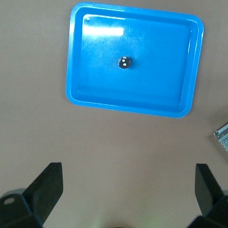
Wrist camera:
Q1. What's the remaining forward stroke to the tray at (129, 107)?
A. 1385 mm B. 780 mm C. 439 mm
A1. C

